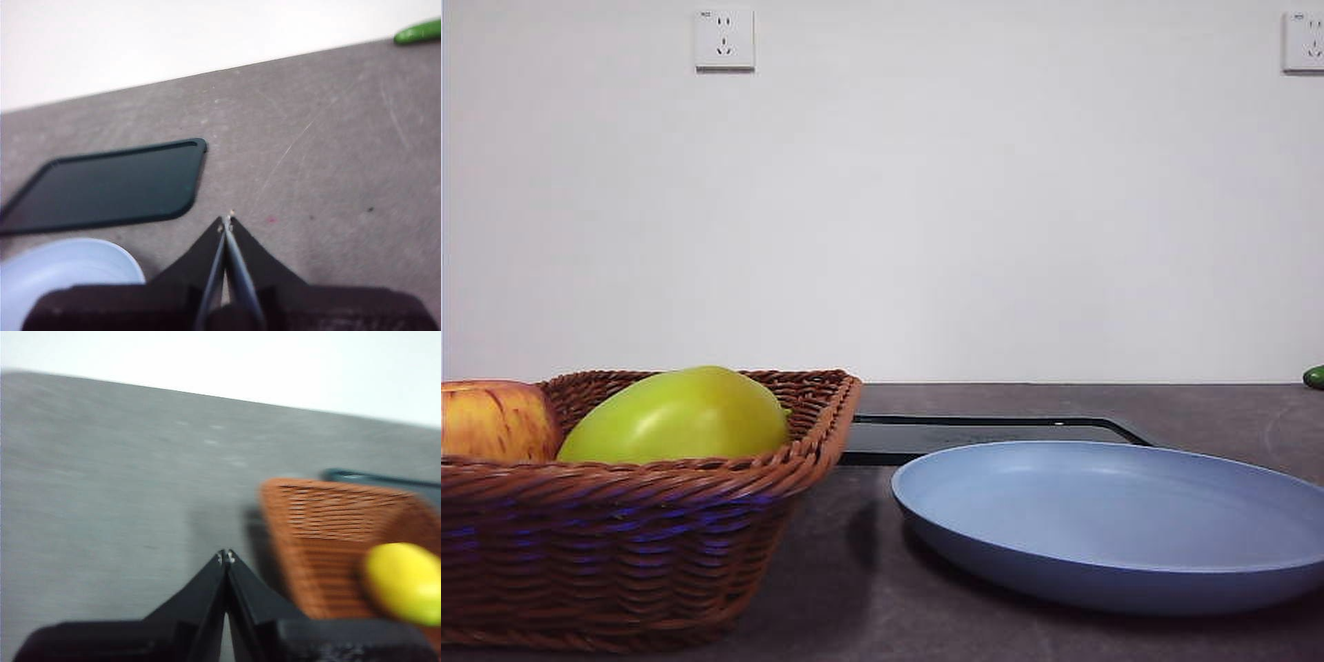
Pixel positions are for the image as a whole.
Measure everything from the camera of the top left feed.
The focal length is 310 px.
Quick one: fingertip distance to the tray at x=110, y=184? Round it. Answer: 0.32 metres
